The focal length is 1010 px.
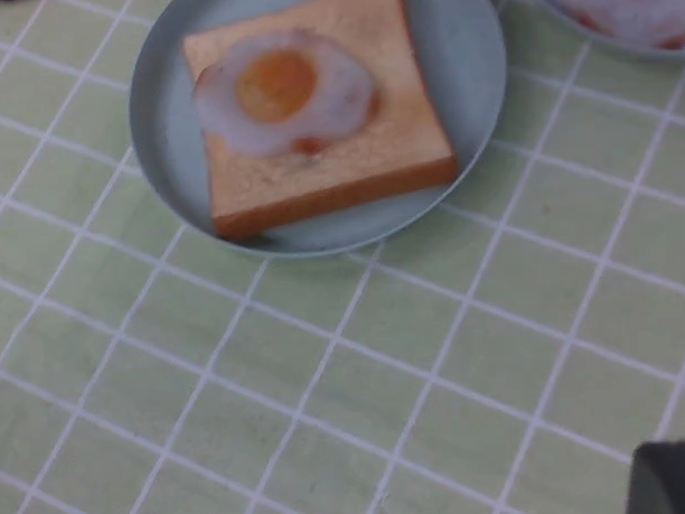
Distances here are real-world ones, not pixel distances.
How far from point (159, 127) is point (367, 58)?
0.368 feet

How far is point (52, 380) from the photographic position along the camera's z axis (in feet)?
1.558

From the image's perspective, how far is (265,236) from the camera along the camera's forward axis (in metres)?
0.482

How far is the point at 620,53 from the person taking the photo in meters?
0.489

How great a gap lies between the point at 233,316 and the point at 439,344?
0.319 ft

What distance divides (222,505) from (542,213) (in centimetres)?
19.6

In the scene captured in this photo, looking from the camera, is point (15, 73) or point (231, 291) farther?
point (15, 73)

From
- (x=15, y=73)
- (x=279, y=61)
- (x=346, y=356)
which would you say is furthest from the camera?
(x=15, y=73)

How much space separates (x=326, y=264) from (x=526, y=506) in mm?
142

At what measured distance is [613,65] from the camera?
0.497 meters

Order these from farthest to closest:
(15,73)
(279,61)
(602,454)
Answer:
(15,73) > (279,61) > (602,454)

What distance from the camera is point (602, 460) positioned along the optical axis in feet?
1.389

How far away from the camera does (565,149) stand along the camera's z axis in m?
0.483

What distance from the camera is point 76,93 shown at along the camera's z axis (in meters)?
0.540

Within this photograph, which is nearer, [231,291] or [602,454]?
[602,454]

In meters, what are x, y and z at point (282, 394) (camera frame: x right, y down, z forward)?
(-0.027, 0.062, 0.456)

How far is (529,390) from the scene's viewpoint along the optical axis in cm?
44.0

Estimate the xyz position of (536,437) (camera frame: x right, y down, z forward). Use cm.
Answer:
(8.2, 7.6, 43.1)

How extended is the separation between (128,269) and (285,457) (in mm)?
125

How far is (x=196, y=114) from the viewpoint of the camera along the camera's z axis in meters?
0.488

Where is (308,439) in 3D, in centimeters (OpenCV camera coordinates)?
(-1.5, 8.1, 44.6)

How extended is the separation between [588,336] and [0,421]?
10.70 inches

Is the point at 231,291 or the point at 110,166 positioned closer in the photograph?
the point at 231,291
